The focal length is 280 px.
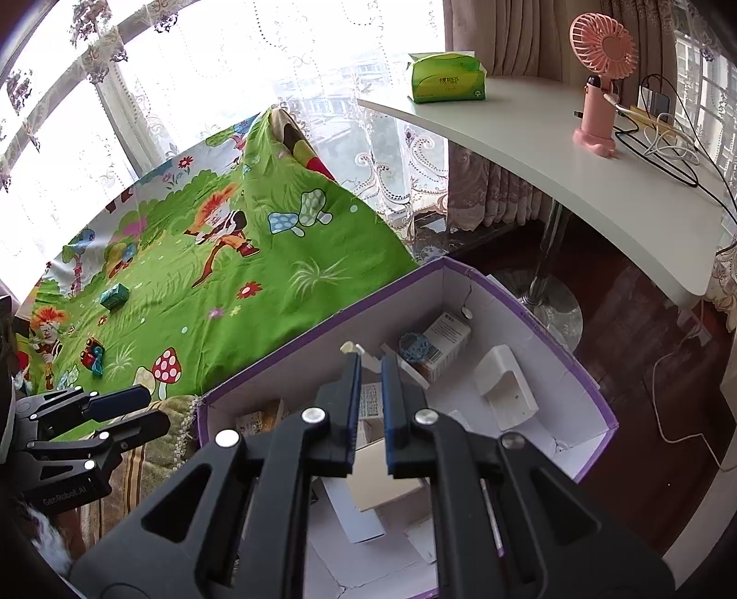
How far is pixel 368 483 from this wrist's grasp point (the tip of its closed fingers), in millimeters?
120

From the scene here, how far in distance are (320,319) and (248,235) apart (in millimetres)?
231

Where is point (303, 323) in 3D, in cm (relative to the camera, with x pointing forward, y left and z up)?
(27.1, 6.8, -3.6)

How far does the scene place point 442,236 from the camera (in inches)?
41.80

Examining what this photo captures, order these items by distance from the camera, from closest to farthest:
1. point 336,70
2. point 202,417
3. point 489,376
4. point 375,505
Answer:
1. point 375,505
2. point 202,417
3. point 489,376
4. point 336,70

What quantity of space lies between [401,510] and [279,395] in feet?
0.579

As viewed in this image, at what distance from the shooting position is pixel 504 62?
0.568 meters

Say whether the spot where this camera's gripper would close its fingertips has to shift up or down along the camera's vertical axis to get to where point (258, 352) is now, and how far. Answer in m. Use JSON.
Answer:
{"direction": "down", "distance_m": 0.029}

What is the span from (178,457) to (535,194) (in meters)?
1.227

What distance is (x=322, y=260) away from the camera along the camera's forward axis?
324mm

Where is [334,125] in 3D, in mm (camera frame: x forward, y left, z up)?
(670, 104, 434)

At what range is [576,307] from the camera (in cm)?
83.3

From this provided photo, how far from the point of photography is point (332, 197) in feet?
1.126

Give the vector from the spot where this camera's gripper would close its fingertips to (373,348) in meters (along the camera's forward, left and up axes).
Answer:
(0.189, 0.000, -0.034)

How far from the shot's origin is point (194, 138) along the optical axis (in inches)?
21.96

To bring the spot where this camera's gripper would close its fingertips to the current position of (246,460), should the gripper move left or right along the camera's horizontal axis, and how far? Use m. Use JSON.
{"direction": "left", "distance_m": 0.034}

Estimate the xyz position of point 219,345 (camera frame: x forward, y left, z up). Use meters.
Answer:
(0.269, 0.165, -0.063)

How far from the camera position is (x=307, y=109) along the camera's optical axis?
61.9 cm

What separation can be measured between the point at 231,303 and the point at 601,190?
42.0 centimetres

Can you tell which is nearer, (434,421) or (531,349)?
(434,421)

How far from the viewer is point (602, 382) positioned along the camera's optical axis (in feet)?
2.237

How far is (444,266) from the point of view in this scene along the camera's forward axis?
0.946 ft

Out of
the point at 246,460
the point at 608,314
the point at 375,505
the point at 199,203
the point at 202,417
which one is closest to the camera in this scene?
the point at 246,460

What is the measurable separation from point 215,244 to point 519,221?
106.3 centimetres

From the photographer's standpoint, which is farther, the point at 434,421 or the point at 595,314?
the point at 595,314

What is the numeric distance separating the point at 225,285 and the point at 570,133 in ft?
1.694

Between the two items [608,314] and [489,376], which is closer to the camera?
[489,376]
